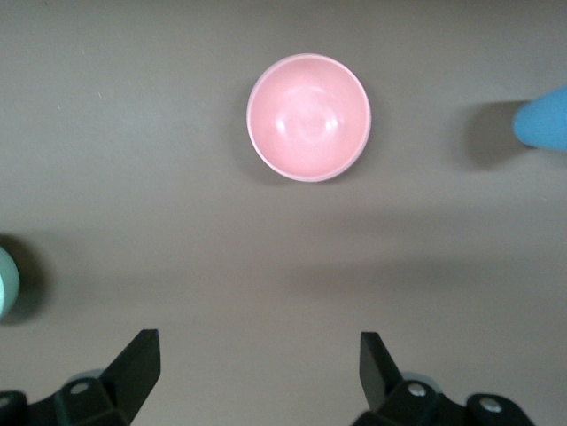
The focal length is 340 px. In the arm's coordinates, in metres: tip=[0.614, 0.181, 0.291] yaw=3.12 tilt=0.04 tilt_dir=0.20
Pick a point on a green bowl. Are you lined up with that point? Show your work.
Green bowl: pixel (9, 271)
Where the gripper would land: (284, 232)
Gap right in the picture ~ -0.356 m
Gap up in the picture ~ -0.045 m
Picture right, in the arm's axes = (cos(yaw), sin(yaw)) = (cos(3.12), sin(3.12)) = (-1.000, 0.022)
Picture up, in the arm's axes = (-sin(yaw), cos(yaw)) = (-0.022, -1.000)
Move = gap right * picture right + gap up * picture up = -0.356 * (-1.000, 0.022) + (-0.045) * (-0.022, -1.000) = (0.357, 0.037) m
Goal = tip + move = (0.614, 0.181) + (0.357, 0.037) = (0.971, 0.218) m
Length of the move = sqrt(0.357**2 + 0.037**2) = 0.359 m
Lined up (within 0.02 m)? 0.359 >= 0.02, so no
